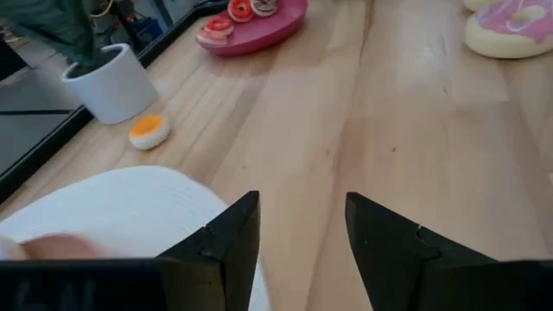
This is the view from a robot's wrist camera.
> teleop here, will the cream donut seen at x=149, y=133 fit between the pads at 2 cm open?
no
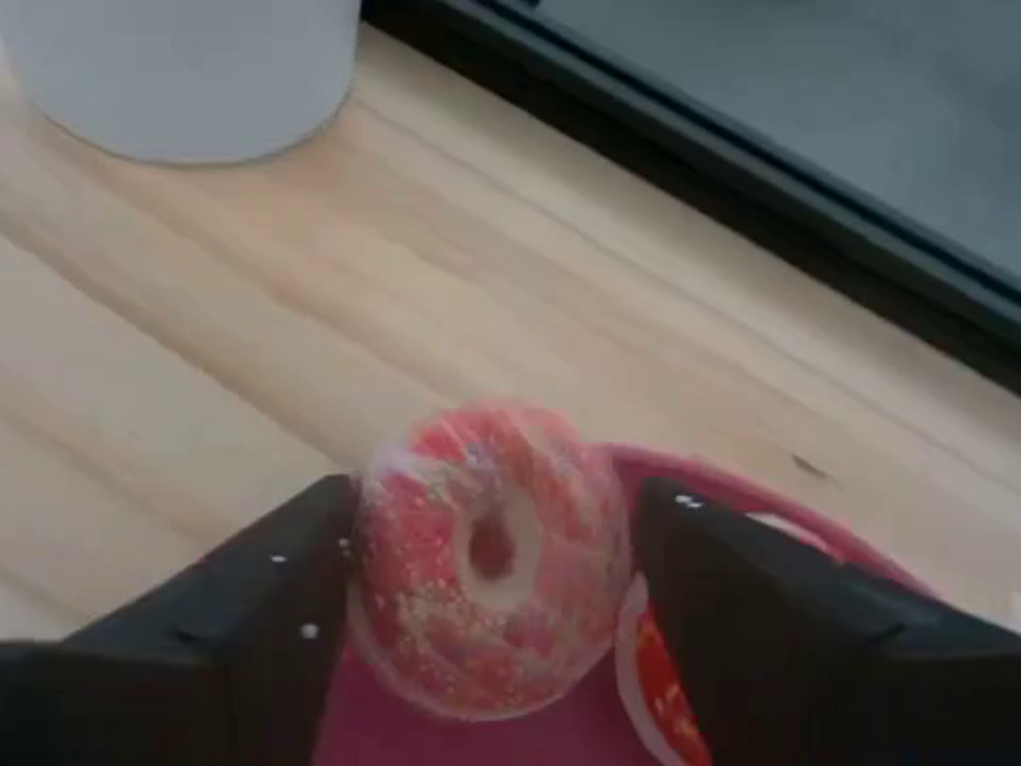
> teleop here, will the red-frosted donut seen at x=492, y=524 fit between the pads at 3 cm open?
no
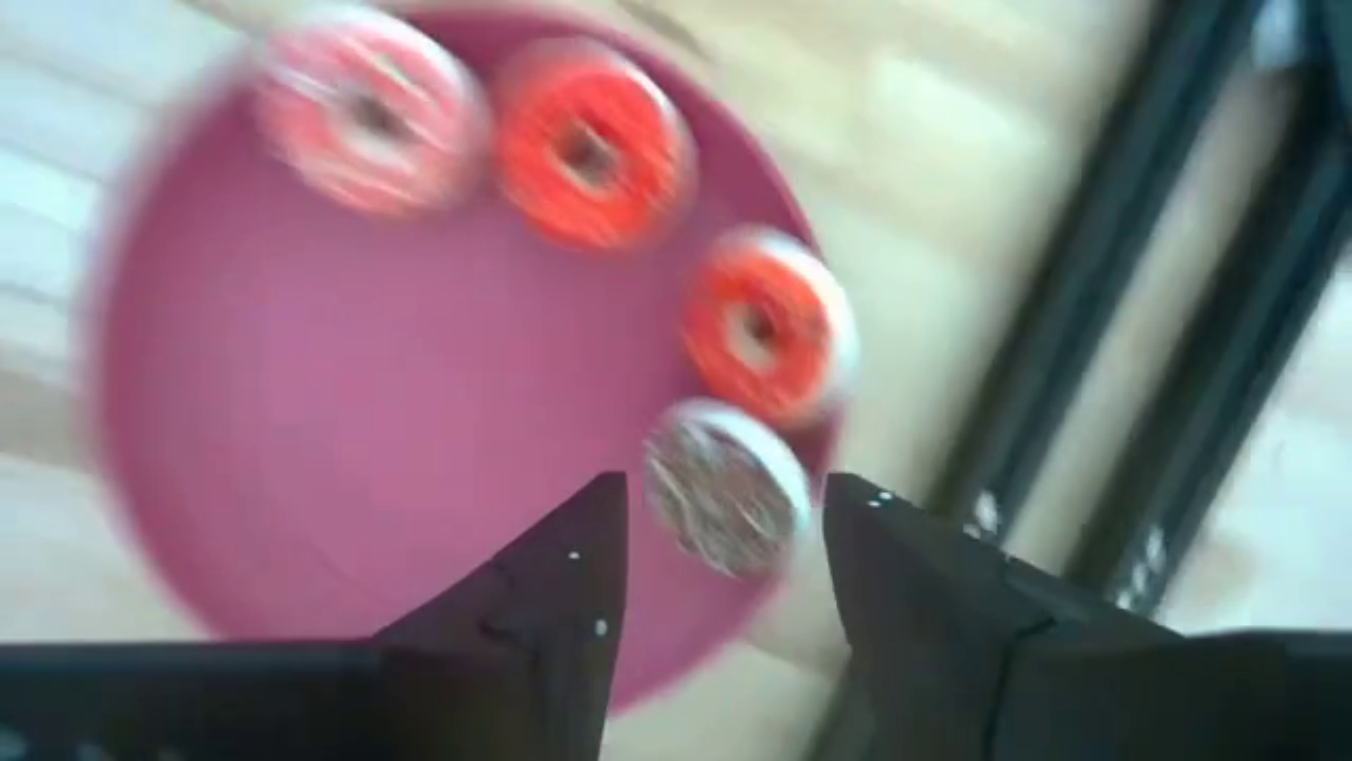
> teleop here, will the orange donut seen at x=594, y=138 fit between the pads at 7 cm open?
yes
